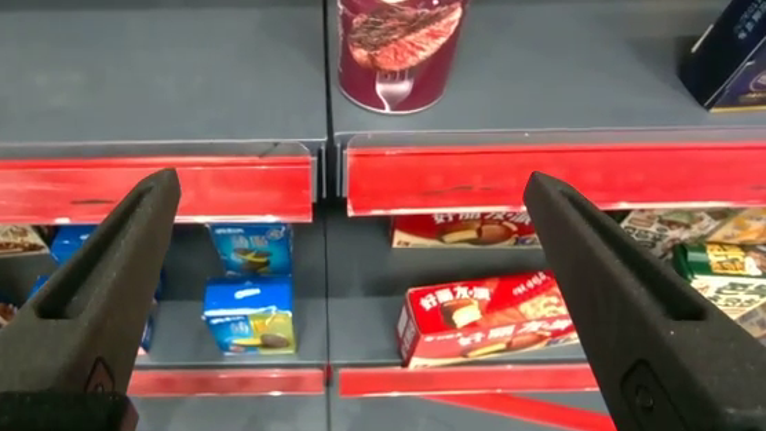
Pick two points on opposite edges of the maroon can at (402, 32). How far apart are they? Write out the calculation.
Physical size ≈ 6.0 cm
Opposite edges: (340, 32), (458, 32)
Apparent size = 458 - 340 = 118 px
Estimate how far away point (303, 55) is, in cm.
29.1
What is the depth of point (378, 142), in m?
0.249
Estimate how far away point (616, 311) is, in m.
0.084
